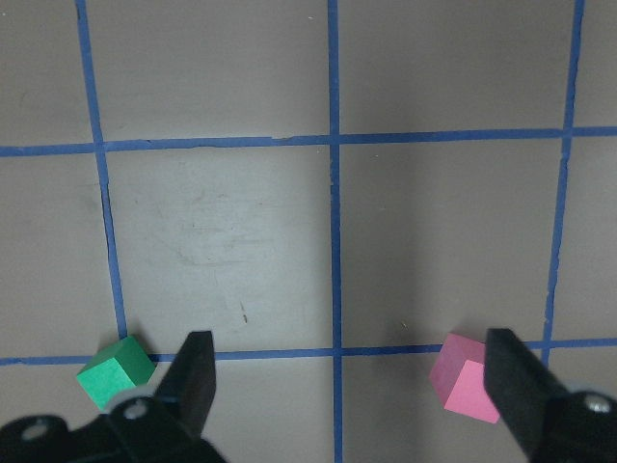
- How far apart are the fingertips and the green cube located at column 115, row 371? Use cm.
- 38.6 centimetres.
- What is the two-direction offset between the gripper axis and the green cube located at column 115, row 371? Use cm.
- Left 22.3 centimetres, down 16.6 centimetres.
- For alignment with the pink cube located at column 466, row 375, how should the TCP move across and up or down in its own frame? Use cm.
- Right 13.4 centimetres, down 16.6 centimetres.
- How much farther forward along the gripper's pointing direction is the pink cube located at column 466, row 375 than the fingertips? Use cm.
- 27.0 centimetres.
